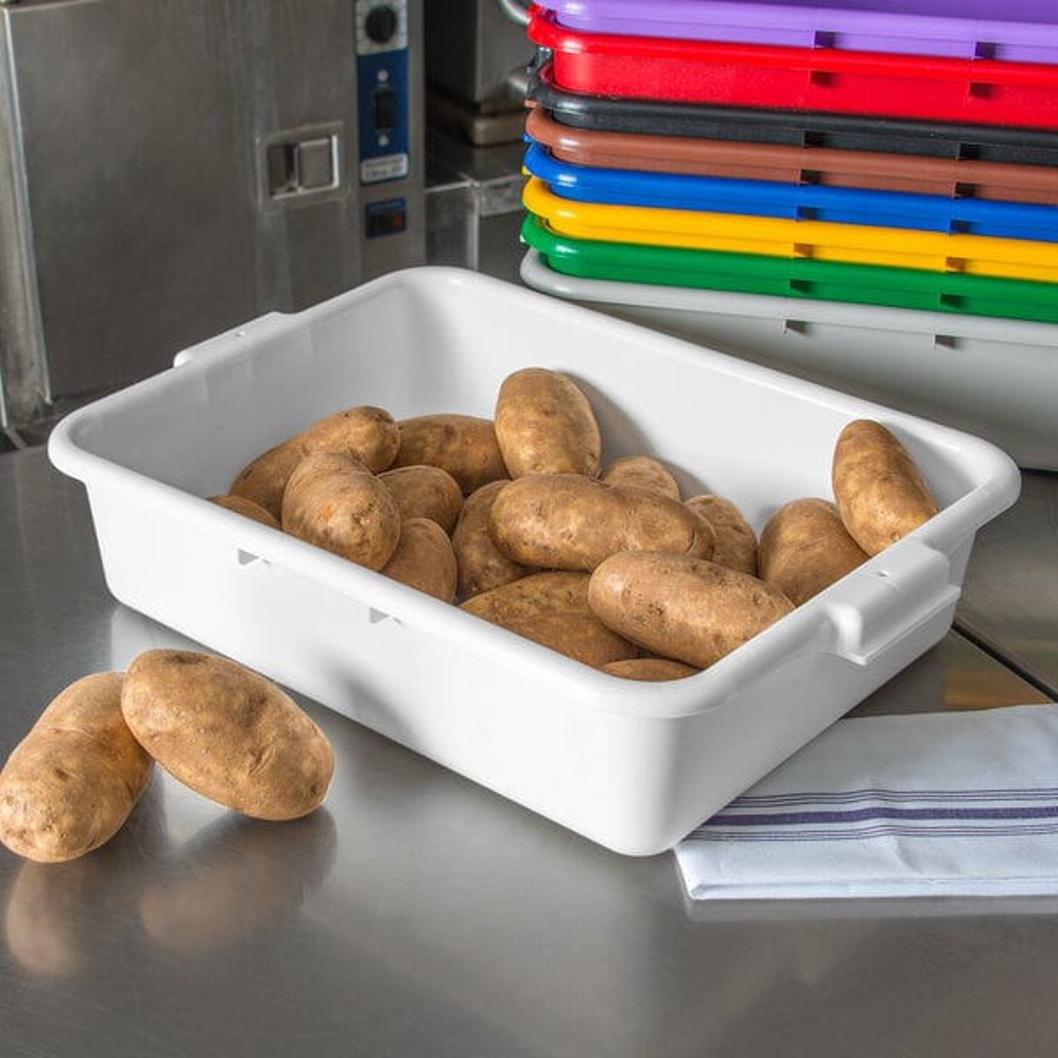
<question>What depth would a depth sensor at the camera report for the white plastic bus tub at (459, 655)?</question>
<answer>1.36 m</answer>
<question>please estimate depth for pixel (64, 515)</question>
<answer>1.67 m</answer>
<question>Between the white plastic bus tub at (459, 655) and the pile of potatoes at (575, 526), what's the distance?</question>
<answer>0.17 m</answer>
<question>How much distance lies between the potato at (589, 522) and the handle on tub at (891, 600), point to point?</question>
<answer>0.20 m</answer>
